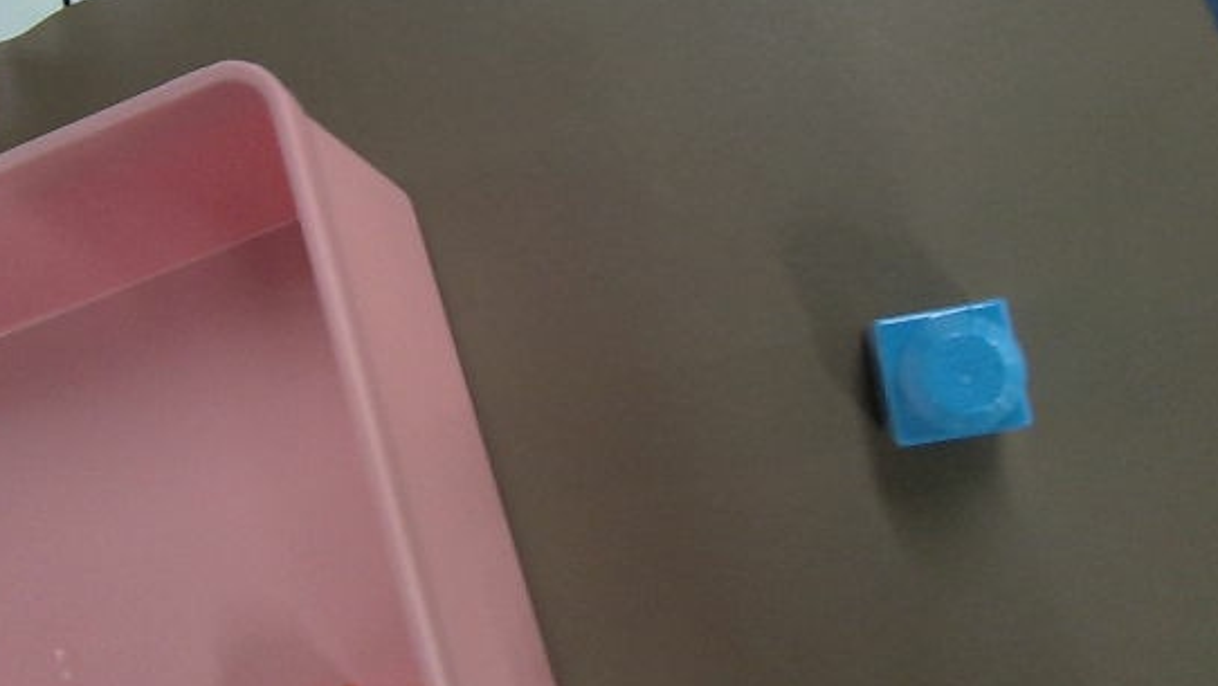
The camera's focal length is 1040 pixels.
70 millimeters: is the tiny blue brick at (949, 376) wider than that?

no

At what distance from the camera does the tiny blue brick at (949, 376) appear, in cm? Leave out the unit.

23.5

